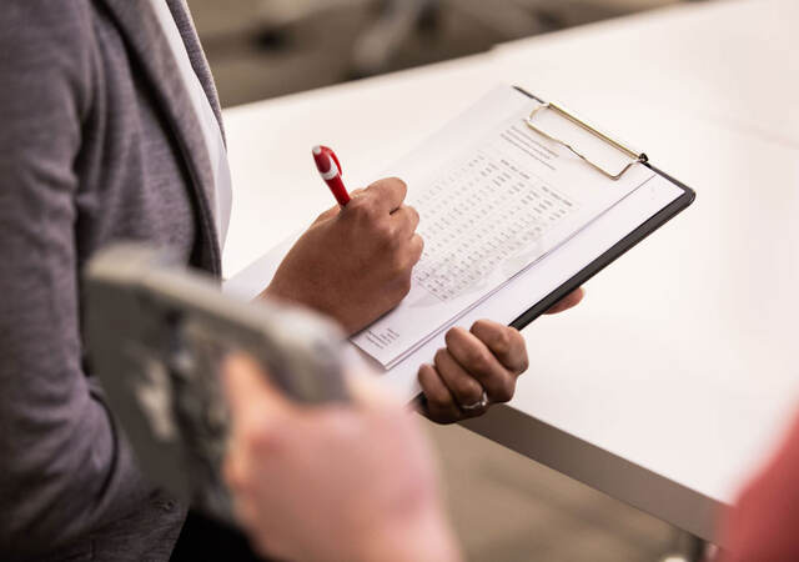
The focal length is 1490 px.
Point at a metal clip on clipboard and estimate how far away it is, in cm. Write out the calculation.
Pixel: (593, 131)
Edges: (532, 111), (643, 162)
Apparent span = √((643 − 532)² + (162 − 111)²) = 122 px
Real span ≈ 8.5 cm
Distance = focal length × real span / apparent span = 1490 × 8.5 / 122 = 103.8 cm
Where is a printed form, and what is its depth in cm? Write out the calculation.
Pixel: (492, 212)
Edges: (365, 350), (572, 125)
Apparent span = √((572 − 365)² + (350 − 125)²) = 306 px
Real span ≈ 21.3 cm
Distance = focal length × real span / apparent span = 1490 × 21.3 / 306 = 103.7 cm
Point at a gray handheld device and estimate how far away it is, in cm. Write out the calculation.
Pixel: (184, 362)
Edges: (86, 290), (343, 400)
Apparent span = √((343 − 86)² + (400 − 290)²) = 280 px
Real span ≈ 13.0 cm
Distance = focal length × real span / apparent span = 1490 × 13.0 / 280 = 69.2 cm
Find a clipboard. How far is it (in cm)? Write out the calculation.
Pixel: (517, 289)
Edges: (232, 292), (682, 184)
Apparent span = √((682 − 232)² + (292 − 184)²) = 463 px
Real span ≈ 30.7 cm
Distance = focal length × real span / apparent span = 1490 × 30.7 / 463 = 98.8 cm
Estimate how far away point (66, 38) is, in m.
0.80
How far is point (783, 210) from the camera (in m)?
1.19
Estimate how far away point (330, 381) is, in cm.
65.1
